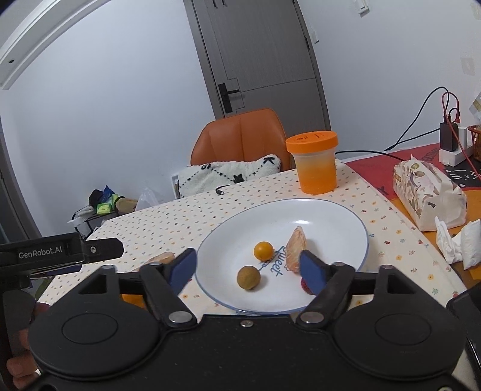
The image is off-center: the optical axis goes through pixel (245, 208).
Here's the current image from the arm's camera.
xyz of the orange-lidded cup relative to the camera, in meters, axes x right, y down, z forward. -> 0.110, -0.083, 0.368
